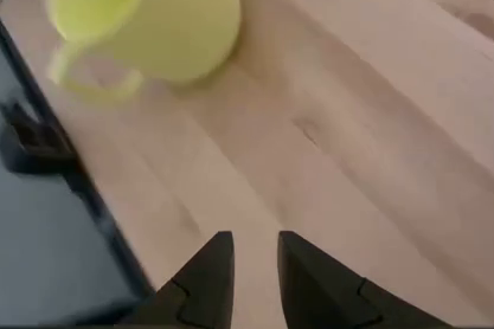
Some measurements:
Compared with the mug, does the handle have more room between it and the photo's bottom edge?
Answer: no
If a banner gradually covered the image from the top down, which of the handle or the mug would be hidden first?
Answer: the mug
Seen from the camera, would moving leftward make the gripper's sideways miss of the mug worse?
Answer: no
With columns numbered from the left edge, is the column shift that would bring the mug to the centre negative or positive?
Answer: positive
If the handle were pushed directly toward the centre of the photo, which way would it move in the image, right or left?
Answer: right
